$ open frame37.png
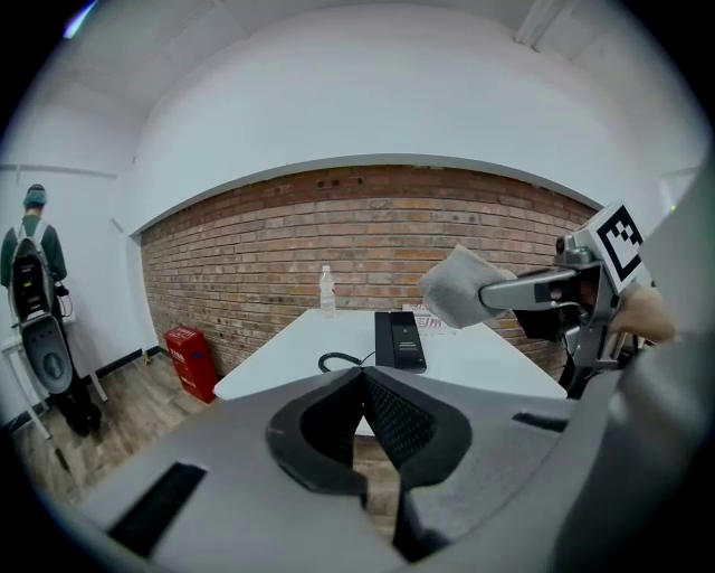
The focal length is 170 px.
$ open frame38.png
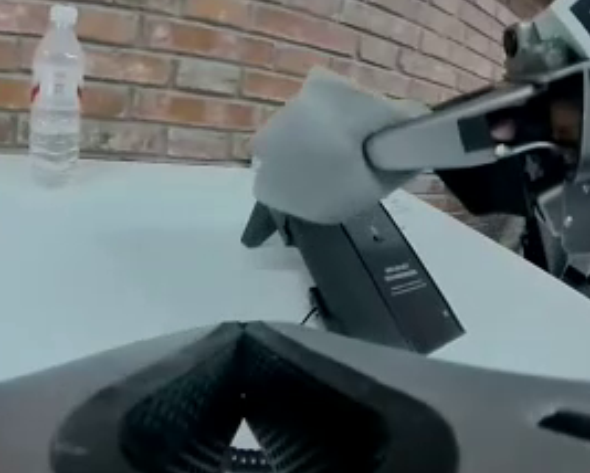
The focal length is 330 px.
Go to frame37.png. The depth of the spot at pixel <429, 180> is 68.7cm.
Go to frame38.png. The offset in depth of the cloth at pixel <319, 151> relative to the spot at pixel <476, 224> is -96.8cm.
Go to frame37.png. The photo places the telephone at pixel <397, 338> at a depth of 42.5cm.
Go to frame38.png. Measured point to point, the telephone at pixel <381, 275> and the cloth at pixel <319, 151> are 12.2cm apart.
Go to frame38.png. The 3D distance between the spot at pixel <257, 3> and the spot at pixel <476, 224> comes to 107.1cm.
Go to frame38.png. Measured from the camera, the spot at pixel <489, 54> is 83.6cm away.
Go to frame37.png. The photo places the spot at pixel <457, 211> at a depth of 69.6cm.
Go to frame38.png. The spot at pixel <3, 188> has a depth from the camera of 31.7cm.
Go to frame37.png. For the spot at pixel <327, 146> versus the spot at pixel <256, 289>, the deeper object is the spot at pixel <256, 289>.
